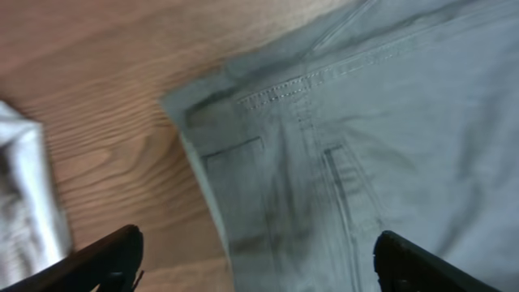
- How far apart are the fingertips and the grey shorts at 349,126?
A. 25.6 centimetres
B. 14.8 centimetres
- B.
